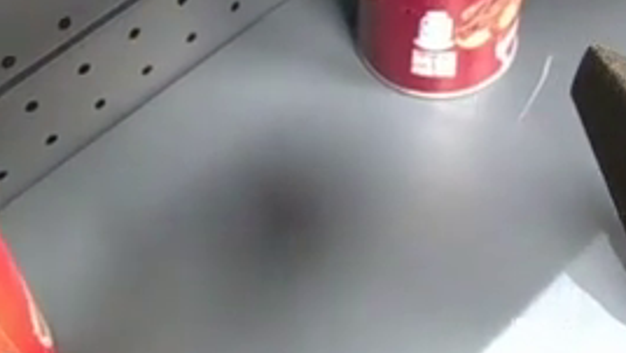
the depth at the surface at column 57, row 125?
Around 27.1 cm
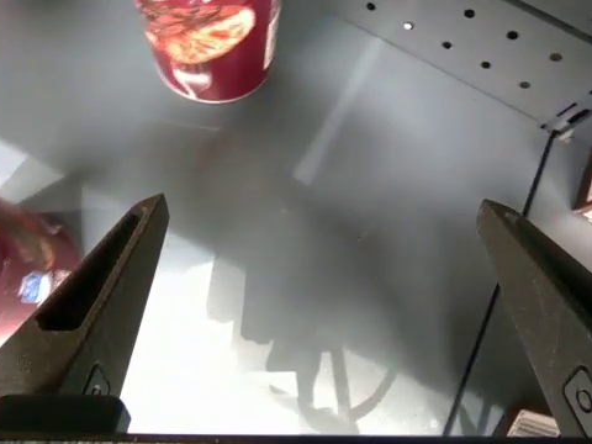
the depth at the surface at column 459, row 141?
Around 24.3 cm
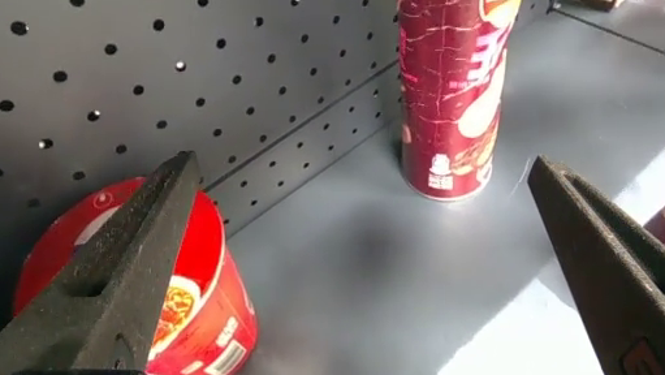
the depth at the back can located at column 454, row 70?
Around 20.6 cm
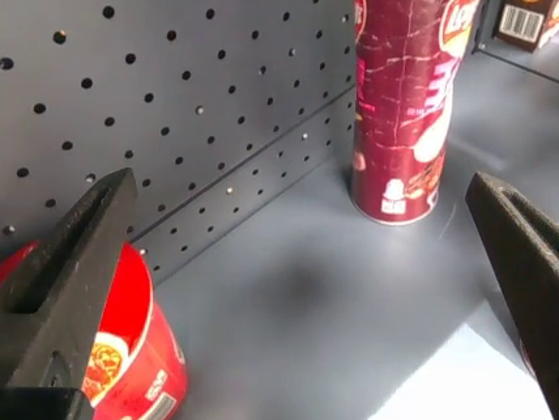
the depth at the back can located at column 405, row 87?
Around 21.7 cm
